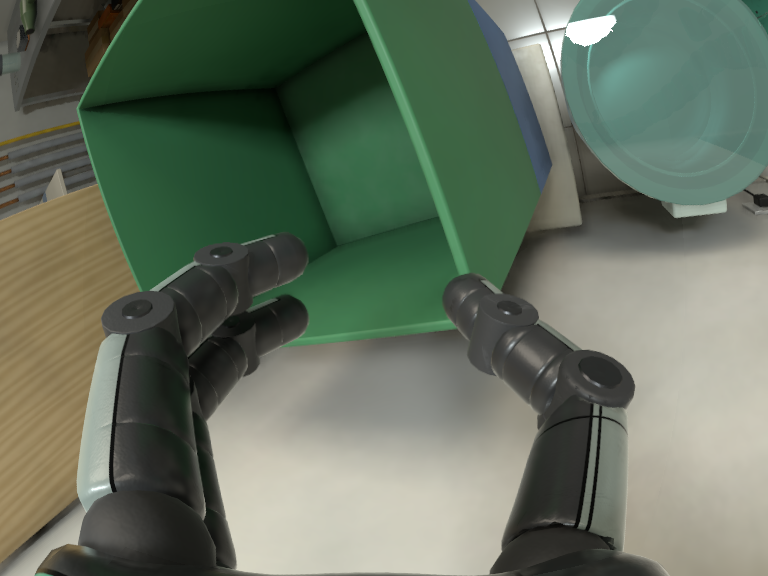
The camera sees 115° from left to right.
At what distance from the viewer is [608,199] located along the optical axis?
0.970m

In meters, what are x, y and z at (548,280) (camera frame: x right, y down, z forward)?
(0.271, -0.012, 0.593)

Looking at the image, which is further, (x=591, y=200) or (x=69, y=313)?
(x=591, y=200)

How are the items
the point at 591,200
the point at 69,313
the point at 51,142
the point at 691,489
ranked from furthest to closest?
the point at 51,142 > the point at 591,200 > the point at 69,313 > the point at 691,489

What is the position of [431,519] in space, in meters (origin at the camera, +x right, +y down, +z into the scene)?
(0.036, 0.176, 0.253)

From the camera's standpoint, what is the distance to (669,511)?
0.178 metres

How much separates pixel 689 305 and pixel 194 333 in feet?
1.735

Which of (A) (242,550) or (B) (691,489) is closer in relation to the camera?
(B) (691,489)

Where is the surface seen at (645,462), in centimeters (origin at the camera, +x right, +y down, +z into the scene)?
(20.1, 13.4, 22.5)

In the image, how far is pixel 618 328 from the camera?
40.2 cm

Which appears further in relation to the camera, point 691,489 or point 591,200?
point 591,200

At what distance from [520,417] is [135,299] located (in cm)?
33.7

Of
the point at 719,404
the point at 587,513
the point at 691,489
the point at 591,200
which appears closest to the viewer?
the point at 587,513

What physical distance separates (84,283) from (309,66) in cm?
44.6

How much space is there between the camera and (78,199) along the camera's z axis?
14.97 inches

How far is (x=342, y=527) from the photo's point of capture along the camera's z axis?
26.6 cm

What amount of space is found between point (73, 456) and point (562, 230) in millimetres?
1003

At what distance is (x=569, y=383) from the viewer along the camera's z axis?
0.078m

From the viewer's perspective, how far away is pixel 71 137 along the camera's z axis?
1.469 meters

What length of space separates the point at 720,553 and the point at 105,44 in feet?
7.931

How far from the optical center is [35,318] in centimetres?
32.4

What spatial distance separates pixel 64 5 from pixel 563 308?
2.612m

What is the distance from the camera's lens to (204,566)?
0.104 ft
